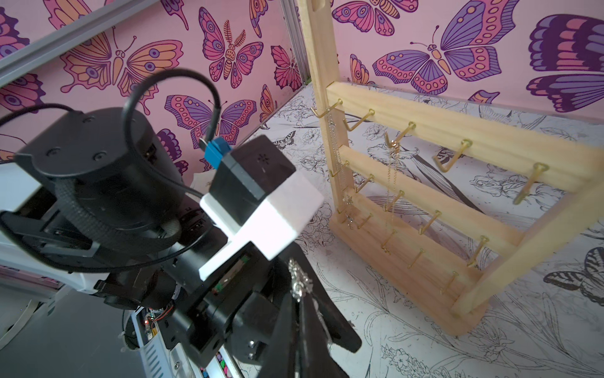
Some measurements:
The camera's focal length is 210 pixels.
Query: Need depth of the spot at (500, 35) from the camera.
Result: 43.1 centimeters
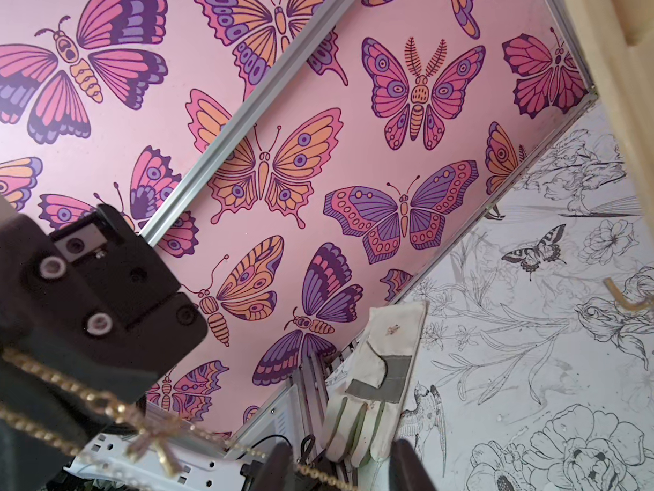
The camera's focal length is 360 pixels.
Query: Need depth of the spot at (162, 6) from the camera.
Result: 51.9 centimeters
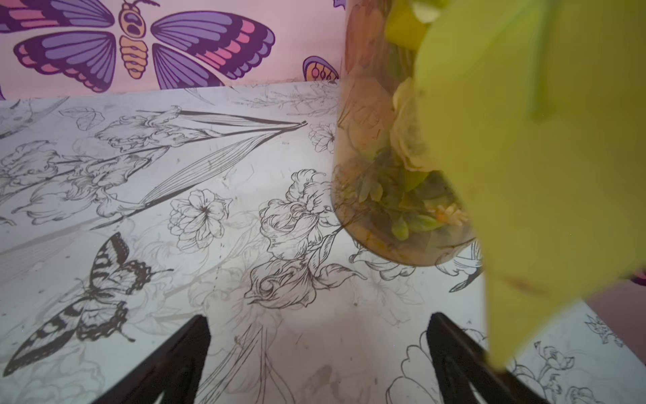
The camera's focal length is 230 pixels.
Query: Need depth of the spot at (129, 280) from the camera.
Result: 16.9 centimeters
